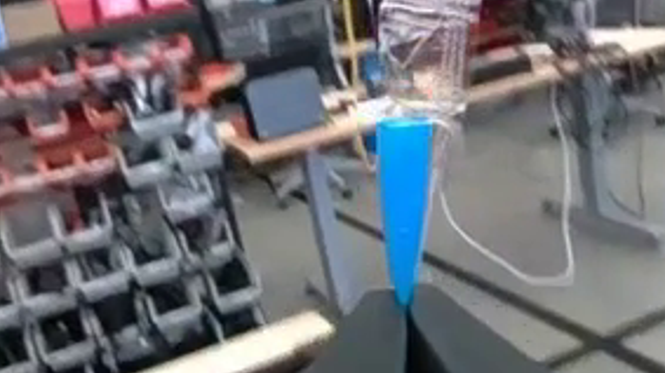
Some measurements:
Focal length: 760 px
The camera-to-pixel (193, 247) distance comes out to 7.8 feet.
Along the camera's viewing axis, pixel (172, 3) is 7.4 feet out.
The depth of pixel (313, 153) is 9.2 feet.
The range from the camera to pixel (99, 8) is 7.2 feet.
